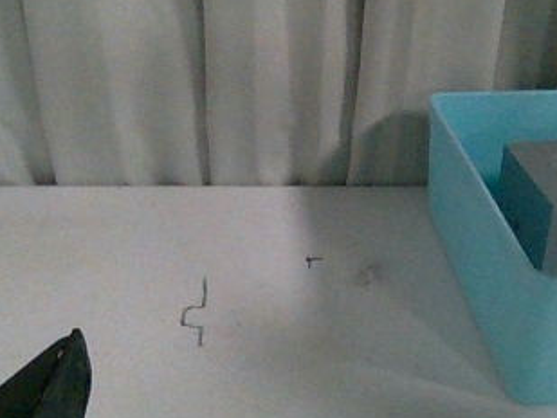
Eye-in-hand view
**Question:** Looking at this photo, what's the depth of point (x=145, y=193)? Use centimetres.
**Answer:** 63 cm.

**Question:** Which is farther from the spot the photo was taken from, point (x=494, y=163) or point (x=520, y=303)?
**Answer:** Point (x=494, y=163).

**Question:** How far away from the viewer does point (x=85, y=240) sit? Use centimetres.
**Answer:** 57 cm.

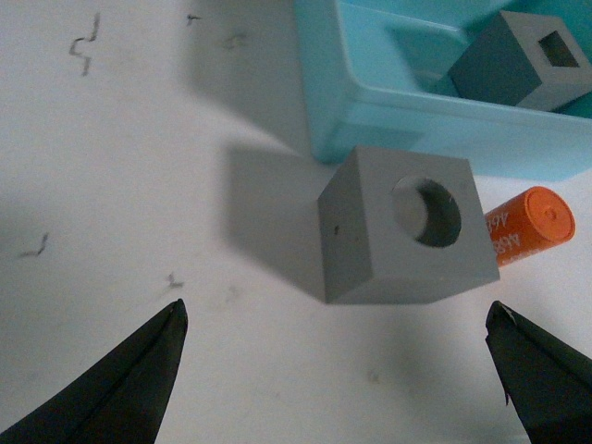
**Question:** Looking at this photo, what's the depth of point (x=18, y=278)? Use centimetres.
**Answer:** 23 cm.

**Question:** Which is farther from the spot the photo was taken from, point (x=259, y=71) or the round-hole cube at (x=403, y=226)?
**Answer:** Point (x=259, y=71).

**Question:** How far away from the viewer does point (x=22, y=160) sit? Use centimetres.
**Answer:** 26 cm.

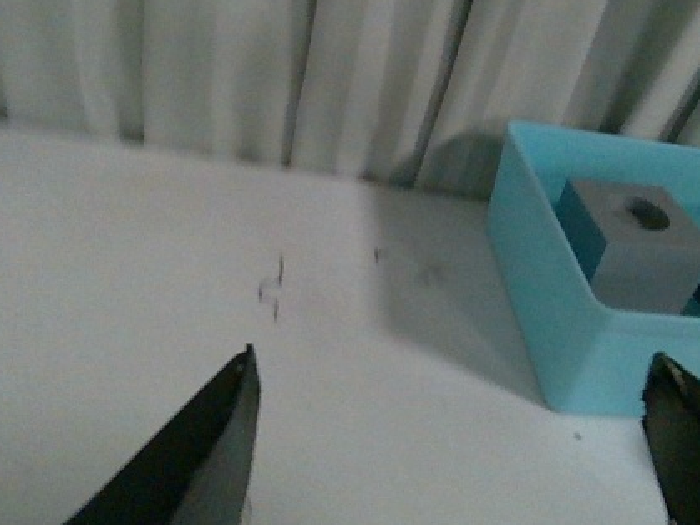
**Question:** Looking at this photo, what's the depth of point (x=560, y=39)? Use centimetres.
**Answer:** 53 cm.

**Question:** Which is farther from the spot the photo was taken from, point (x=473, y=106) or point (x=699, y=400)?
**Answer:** Point (x=473, y=106).

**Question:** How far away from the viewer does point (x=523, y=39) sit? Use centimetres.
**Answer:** 52 cm.

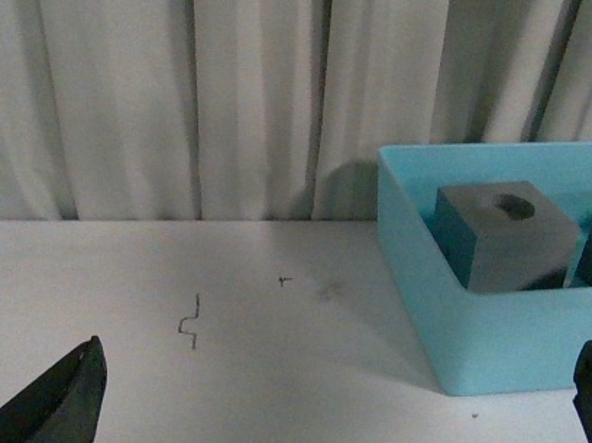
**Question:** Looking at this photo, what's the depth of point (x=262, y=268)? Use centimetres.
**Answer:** 56 cm.

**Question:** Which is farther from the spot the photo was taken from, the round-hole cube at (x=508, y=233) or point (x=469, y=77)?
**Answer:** Point (x=469, y=77).

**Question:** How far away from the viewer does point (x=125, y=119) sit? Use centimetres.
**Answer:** 56 cm.

